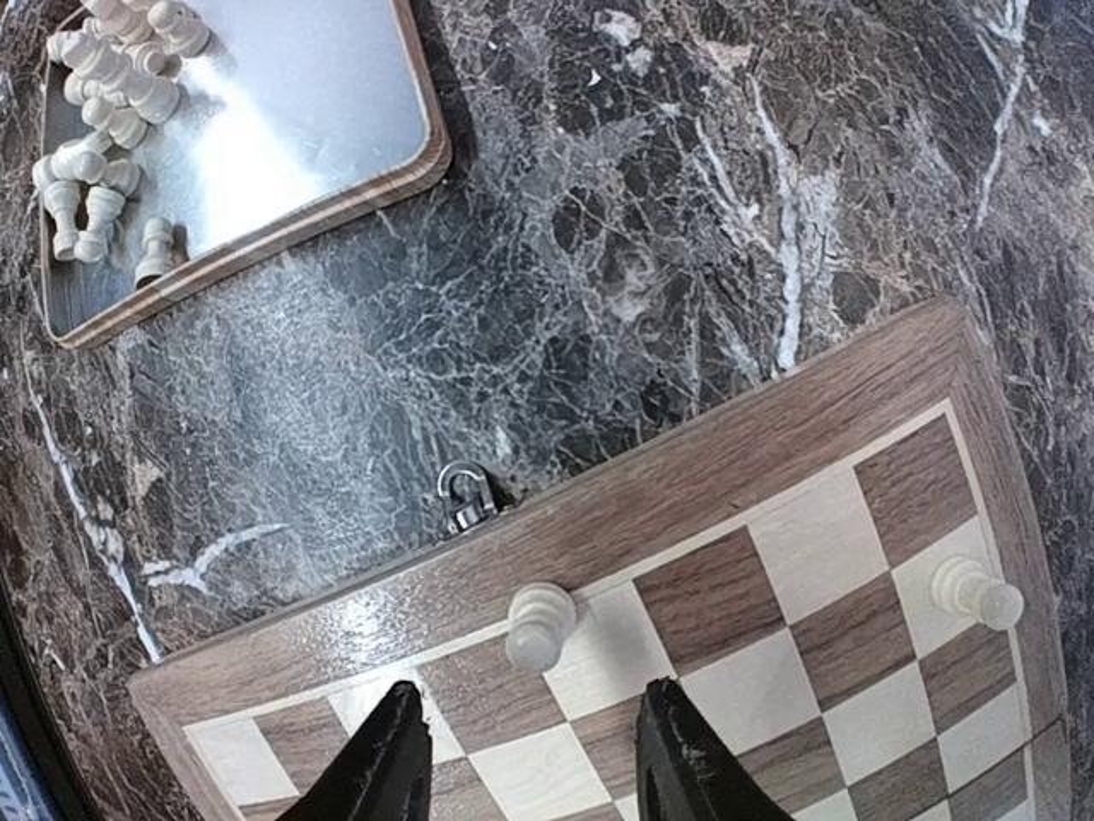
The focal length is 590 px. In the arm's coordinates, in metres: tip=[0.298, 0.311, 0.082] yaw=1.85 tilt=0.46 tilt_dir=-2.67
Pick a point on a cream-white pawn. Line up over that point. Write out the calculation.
Cream-white pawn: at (158, 264)
Spot straight below the gripper: (547, 649)
Offset right in the image ≈ -0.128 m
Offset up in the image ≈ 0.101 m
Image right, in the arm's axes = (cos(yaw), sin(yaw)) = (cos(1.85), sin(1.85)) = (-0.276, 0.961)
Image up, in the arm's axes = (-sin(yaw), cos(yaw)) = (-0.961, -0.276)
Move = offset right × image right + offset up × image up = -0.128 × (-0.276, 0.961) + 0.101 × (-0.961, -0.276) = (-0.062, -0.151) m
New position = tip + move = (0.298, 0.311) + (-0.062, -0.151) = (0.236, 0.160) m
Length of the move = √((-0.062)² + (-0.151)²) = 0.163 m
Lined up already (within 0.02 m)? 0.163 ≥ 0.02, so no
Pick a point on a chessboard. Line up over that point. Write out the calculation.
Chessboard: at (749, 560)
Spot straight below the gripper: (547, 649)
Offset right in the image ≈ 0.048 m
Offset up in the image ≈ 0.015 m
Image right, in the arm's axes = (cos(yaw), sin(yaw)) = (cos(1.85), sin(1.85)) = (-0.276, 0.961)
Image up, in the arm's axes = (-sin(yaw), cos(yaw)) = (-0.961, -0.276)
Move = offset right × image right + offset up × image up = 0.048 × (-0.276, 0.961) + 0.015 × (-0.961, -0.276) = (-0.028, 0.042) m
New position = tip + move = (0.298, 0.311) + (-0.028, 0.042) = (0.270, 0.353) m
Length of the move = √((-0.028)² + 0.042²) = 0.050 m
Lined up already (within 0.02 m)? 0.050 ≥ 0.02, so no
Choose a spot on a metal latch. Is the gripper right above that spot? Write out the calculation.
Metal latch: at (465, 491)
Spot straight below the gripper: (547, 649)
Offset right in the image ≈ -0.027 m
Offset up in the image ≈ 0.030 m
Image right, in the arm's axes = (cos(yaw), sin(yaw)) = (cos(1.85), sin(1.85)) = (-0.276, 0.961)
Image up, in the arm's axes = (-sin(yaw), cos(yaw)) = (-0.961, -0.276)
Move = offset right × image right + offset up × image up = -0.027 × (-0.276, 0.961) + 0.030 × (-0.961, -0.276) = (-0.021, -0.034) m
New position = tip + move = (0.298, 0.311) + (-0.021, -0.034) = (0.277, 0.277) m
Length of the move = √((-0.021)² + (-0.034)²) = 0.040 m
Lined up (within 0.02 m)? 0.040 ≥ 0.02, so no
